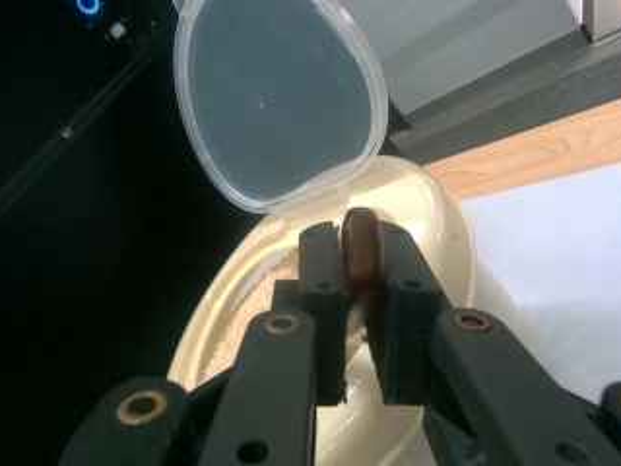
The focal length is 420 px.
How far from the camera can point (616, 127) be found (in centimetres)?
35.2

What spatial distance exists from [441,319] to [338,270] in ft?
0.07

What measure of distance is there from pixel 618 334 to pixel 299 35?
0.775 feet

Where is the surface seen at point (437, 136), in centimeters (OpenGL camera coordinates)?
(55.0, 41.5, -181.6)

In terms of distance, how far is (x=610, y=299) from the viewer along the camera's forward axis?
0.25 m

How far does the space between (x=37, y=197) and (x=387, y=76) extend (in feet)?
4.95

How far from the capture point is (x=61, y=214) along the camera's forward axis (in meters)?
1.09

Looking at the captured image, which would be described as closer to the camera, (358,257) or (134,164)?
(358,257)

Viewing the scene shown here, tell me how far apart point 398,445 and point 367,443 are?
0.036 ft

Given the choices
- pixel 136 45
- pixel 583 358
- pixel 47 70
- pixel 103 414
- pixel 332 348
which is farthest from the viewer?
pixel 136 45

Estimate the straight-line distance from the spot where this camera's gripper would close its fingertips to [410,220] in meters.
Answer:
0.08

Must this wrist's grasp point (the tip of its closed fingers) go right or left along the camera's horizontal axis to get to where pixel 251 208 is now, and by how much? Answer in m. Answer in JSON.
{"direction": "left", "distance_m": 0.050}

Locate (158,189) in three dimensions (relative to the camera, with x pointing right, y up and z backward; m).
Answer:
(-0.459, 0.132, -1.274)

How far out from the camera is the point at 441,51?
5.764 ft

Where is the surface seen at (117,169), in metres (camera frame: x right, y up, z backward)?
(-0.549, 0.180, -1.201)

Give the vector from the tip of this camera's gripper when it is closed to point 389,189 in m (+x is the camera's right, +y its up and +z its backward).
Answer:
(0.029, 0.028, -0.093)

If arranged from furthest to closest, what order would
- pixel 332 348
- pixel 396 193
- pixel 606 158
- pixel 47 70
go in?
1. pixel 47 70
2. pixel 606 158
3. pixel 396 193
4. pixel 332 348

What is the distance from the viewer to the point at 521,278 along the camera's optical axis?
0.992 feet

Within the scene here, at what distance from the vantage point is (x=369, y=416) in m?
0.14

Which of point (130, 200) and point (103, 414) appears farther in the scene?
point (130, 200)

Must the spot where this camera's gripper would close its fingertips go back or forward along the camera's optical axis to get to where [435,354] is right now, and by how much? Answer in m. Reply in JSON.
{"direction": "back", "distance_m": 0.040}

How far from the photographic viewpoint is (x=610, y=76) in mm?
1348

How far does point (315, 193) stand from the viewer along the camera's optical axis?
9.92 inches

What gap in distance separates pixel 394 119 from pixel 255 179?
1890mm

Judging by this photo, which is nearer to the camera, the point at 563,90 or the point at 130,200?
the point at 130,200

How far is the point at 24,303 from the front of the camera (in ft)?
3.34

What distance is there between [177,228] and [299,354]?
130.0 cm
